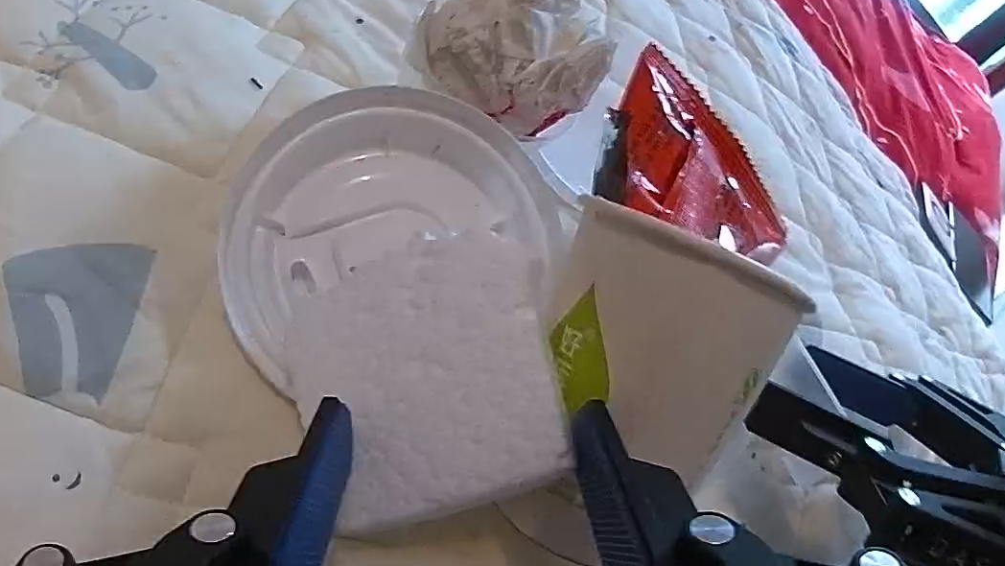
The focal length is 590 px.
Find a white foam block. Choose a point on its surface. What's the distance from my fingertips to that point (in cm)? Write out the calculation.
Where the fingertips would meet: at (462, 419), depth ≈ 13.1 cm
White foam block: at (435, 384), depth ≈ 12.0 cm
Ahead = object depth − fingertip depth = 12.0 − 13.1 = -1.1 cm
Right of the fingertips ≈ -0.5 cm
Down from the fingertips ≈ -1.0 cm
Straight-line distance = √(ahead² + right² + down²) = √((-1.1)² + (-0.5)² + (-1.0)²) = 1.6 cm
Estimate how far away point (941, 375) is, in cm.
29.1
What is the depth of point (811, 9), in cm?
56.1
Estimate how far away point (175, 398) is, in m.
0.134
